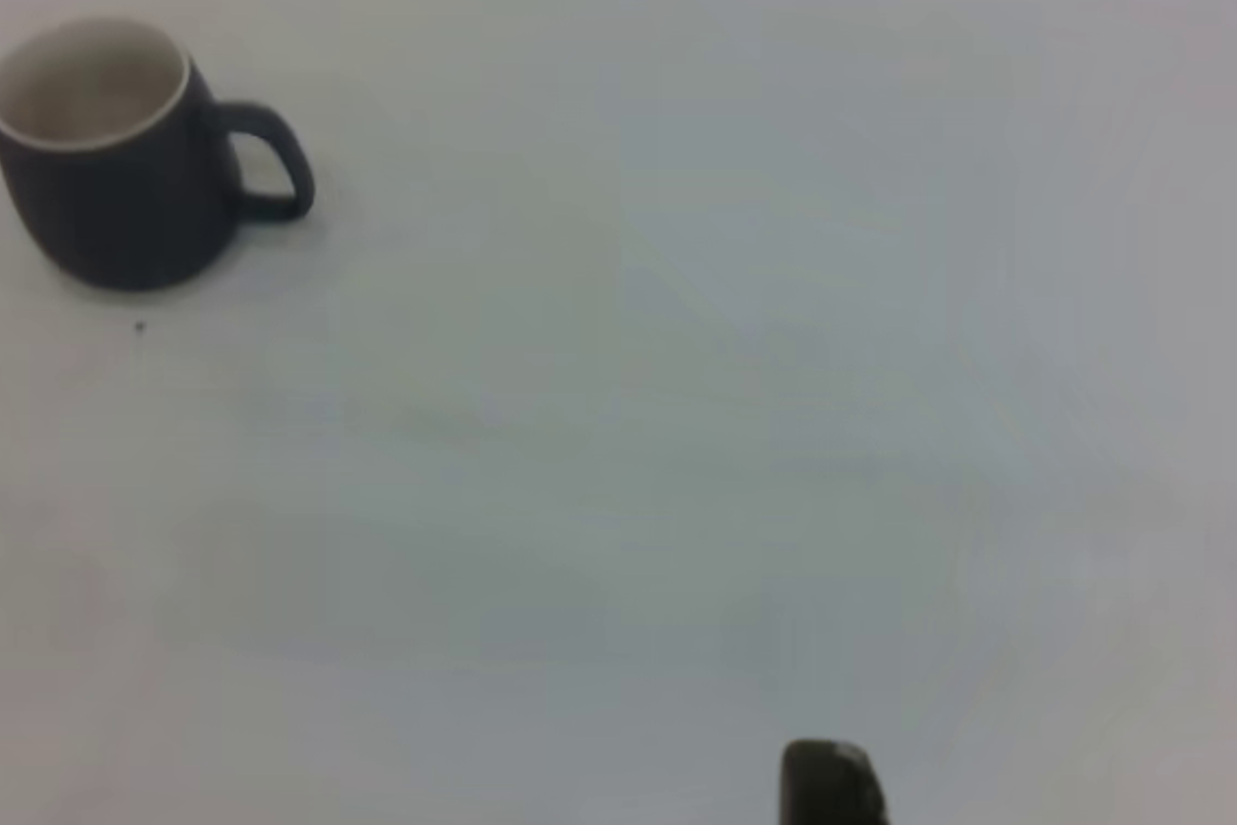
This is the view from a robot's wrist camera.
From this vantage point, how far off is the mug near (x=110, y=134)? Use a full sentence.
The distance between the lens and the mug near (x=110, y=134) is 55.7 centimeters.

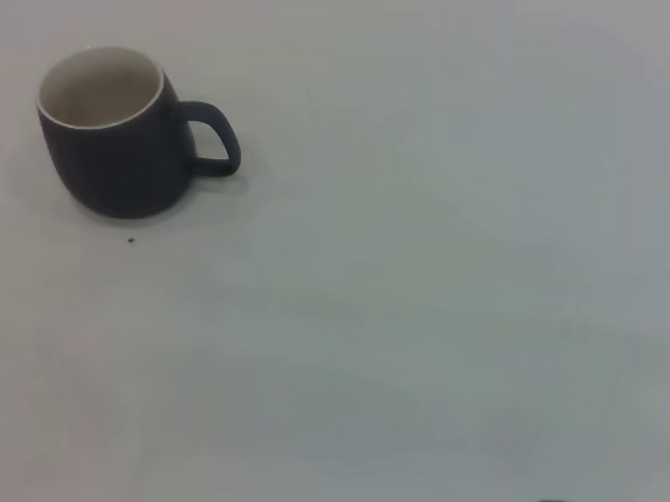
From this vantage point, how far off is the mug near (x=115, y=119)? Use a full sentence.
The distance between the lens and the mug near (x=115, y=119) is 55.2 centimeters.

